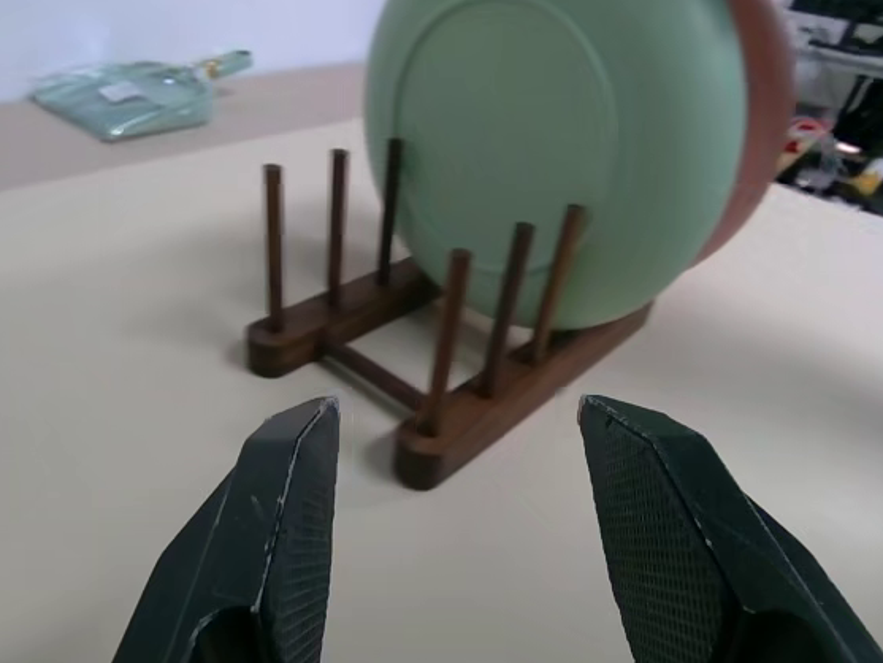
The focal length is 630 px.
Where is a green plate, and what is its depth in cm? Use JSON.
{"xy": [535, 95], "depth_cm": 24.6}
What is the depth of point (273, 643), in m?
0.062
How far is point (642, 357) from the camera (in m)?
0.336
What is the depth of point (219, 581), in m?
0.061
